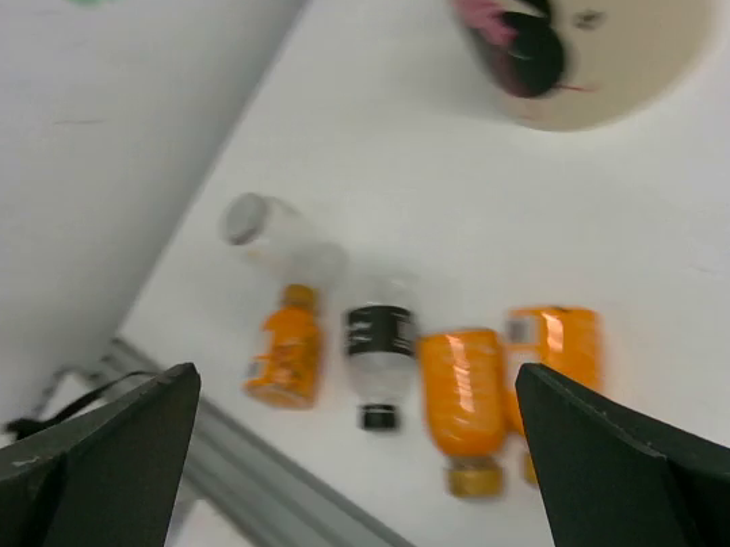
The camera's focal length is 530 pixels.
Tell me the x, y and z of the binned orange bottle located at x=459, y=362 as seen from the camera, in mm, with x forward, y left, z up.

[382, -70, -50]

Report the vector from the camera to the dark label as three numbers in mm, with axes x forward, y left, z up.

[455, -11, -31]

